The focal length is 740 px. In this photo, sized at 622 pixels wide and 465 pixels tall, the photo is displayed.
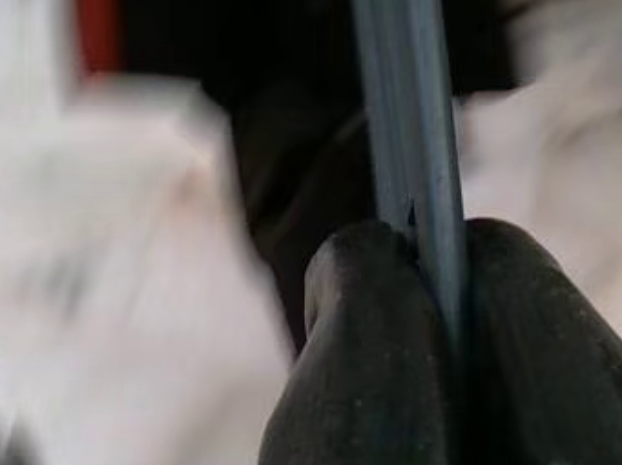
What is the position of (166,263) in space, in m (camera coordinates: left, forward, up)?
(0.177, 0.917, -0.041)

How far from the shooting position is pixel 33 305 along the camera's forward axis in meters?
0.886

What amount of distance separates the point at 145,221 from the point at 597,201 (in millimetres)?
582

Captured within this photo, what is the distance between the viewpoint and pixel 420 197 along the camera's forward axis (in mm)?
77

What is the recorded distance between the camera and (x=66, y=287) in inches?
35.42

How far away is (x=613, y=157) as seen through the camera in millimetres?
971

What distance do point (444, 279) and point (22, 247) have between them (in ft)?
3.072

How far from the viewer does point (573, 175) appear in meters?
0.950

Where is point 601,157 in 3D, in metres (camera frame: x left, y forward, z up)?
(-0.392, 0.971, 0.100)

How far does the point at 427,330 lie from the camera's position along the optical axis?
0.212 ft

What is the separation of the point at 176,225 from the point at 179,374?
0.209 metres

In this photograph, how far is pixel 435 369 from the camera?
0.061m

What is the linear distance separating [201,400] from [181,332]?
9.0cm

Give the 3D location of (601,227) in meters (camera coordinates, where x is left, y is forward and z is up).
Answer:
(-0.366, 0.898, 0.006)

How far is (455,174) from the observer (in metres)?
0.077

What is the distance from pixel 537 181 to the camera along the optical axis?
945 mm

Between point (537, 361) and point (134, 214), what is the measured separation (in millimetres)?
935
